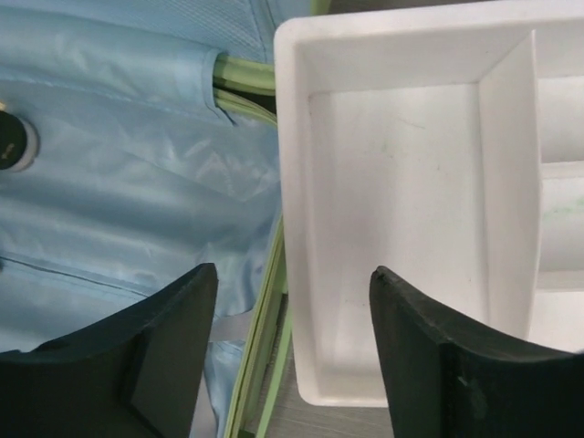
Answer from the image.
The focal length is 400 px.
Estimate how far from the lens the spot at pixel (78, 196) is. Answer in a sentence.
It's roughly 423 millimeters from the lens.

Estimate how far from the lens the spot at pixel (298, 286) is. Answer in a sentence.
It's roughly 169 millimeters from the lens.

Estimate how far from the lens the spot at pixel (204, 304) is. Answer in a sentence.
It's roughly 131 millimeters from the lens.

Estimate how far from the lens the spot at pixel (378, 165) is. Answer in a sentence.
It's roughly 200 millimeters from the lens.

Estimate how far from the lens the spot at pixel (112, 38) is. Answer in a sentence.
It's roughly 302 millimeters from the lens.

